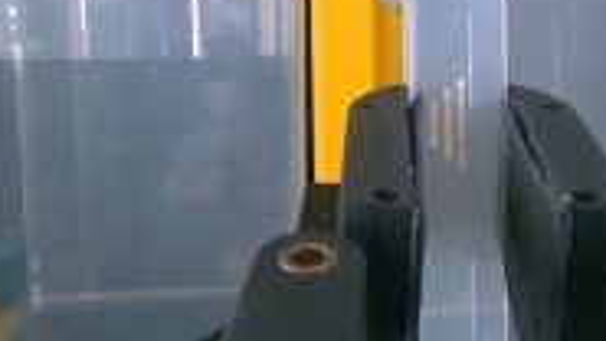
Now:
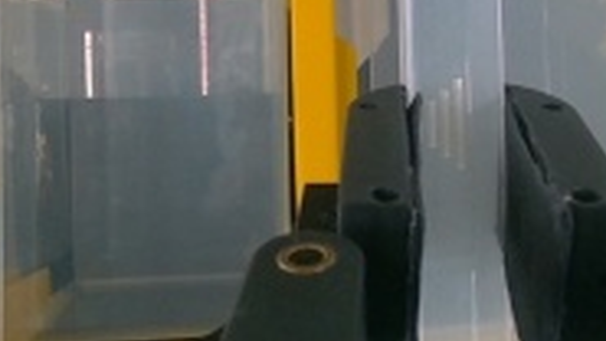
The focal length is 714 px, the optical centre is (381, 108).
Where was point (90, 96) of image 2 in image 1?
[30, 72]
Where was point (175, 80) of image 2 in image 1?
[147, 51]
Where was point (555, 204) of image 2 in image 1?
on the gripper
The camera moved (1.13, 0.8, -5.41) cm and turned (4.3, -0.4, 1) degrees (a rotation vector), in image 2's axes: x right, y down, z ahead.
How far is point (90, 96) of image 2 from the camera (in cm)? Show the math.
In image 1: (30, 72)
Lens distortion: small
Corrected for the turn = (30, 72) rotated by (-4.3, 0.4, -1) degrees = (36, 132)
Shift in x = 36 − 90 = -54 px
Pixels from centre = 36 − 381 = -345 px
Depth = (focal length × move right − pixels from centre × move ahead) ÷ shift = (714 × 1.13 − (-345) × (-5.41)) ÷ (-54) = (806.82 − 1866.45) ÷ (-54) = -1059.63 ÷ (-54) = 19.6 cm
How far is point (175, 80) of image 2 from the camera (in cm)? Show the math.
In image 1: (147, 51)
Lens distortion: small
Corrected for the turn = (147, 51) rotated by (-4.3, 0.4, -1) degrees = (153, 109)
Shift in y = 109 − 80 = 29 px
Pixels from centre = 109 − 108 = 1 px
Depth = (focal length × move down − pixels from centre × move ahead) ÷ shift = (714 × 0.8 − 1 × (-5.41)) ÷ 29 = (571.2 − (-5.41)) ÷ 29 = 576.61 ÷ 29 = 19.9 cm
